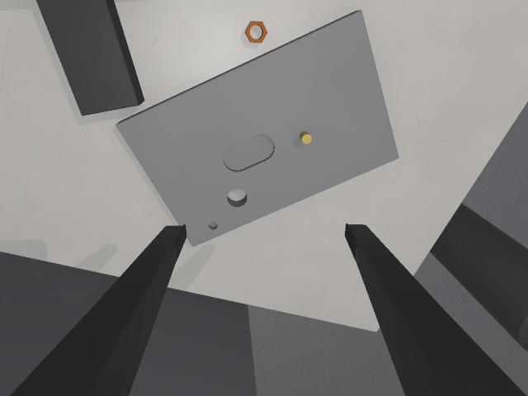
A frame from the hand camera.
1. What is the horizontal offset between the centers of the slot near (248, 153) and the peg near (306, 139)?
roughly 43 mm
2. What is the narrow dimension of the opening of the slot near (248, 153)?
roughly 21 mm
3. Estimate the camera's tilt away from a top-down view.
roughly 26 deg
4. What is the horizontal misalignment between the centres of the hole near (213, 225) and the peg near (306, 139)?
roughly 101 mm
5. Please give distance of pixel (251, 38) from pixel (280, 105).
roughly 48 mm
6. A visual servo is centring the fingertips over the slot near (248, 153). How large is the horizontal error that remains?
roughly 6 mm
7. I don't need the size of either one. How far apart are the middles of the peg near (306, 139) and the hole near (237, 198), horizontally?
roughly 70 mm
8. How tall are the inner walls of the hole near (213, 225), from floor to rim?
roughly 4 mm
